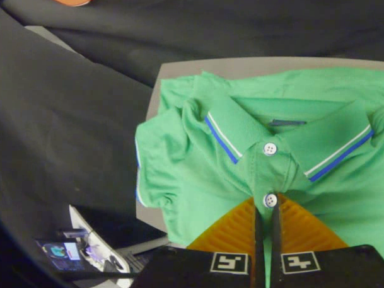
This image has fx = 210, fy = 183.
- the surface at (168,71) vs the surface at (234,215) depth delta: 0.269 metres.
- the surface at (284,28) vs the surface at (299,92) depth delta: 0.376 metres.
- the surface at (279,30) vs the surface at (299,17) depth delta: 0.100 metres.
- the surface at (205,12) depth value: 0.530 metres.
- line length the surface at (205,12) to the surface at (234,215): 0.659 metres.
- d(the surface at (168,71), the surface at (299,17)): 0.468 metres.
